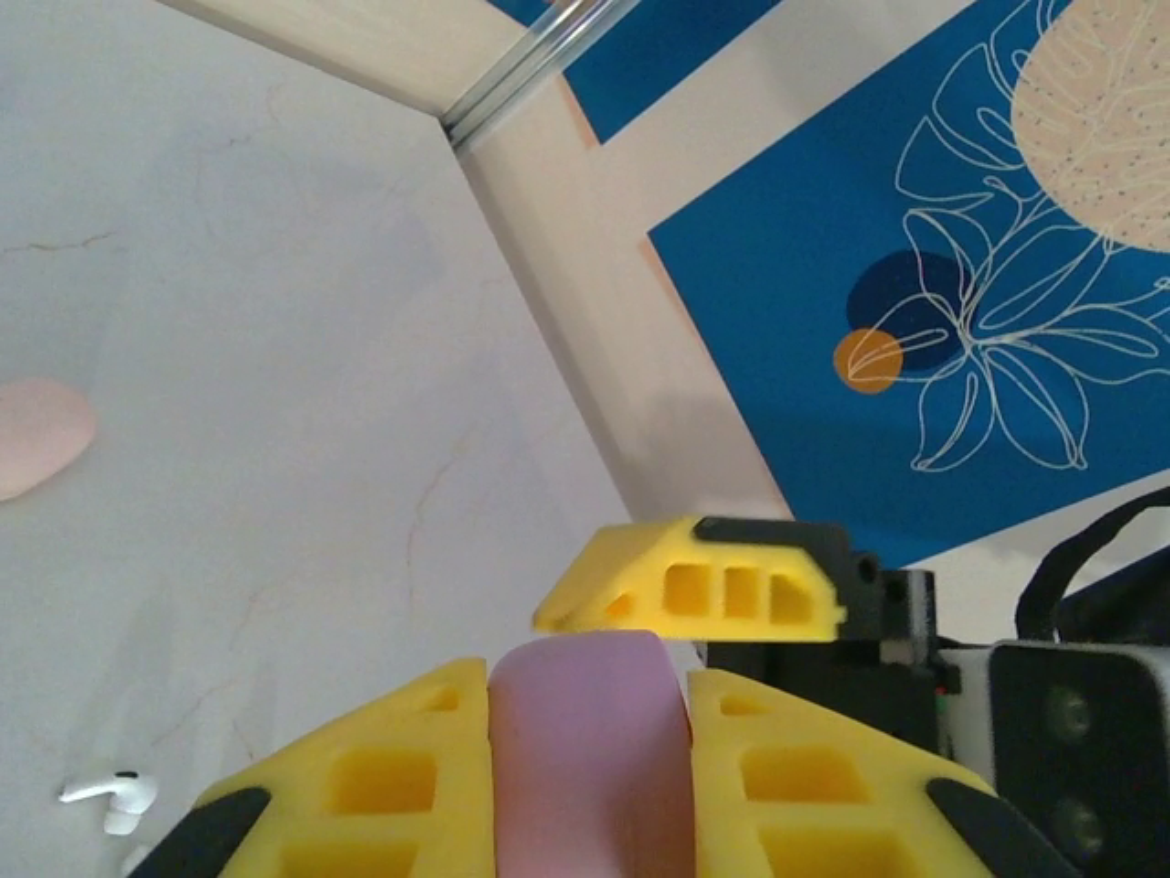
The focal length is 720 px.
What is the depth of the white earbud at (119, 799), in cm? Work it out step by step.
Real span ≈ 2.5 cm
Endpoints: (89, 777), (142, 815)
Span in the image = √((142 - 89)² + (815 - 777)²) = 65 px
Depth = focal length · real span / span in the image = 720 · 2.5 / 65 = 27.7 cm
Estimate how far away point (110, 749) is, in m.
0.292
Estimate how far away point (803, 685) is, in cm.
18.5
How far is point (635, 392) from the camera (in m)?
0.790
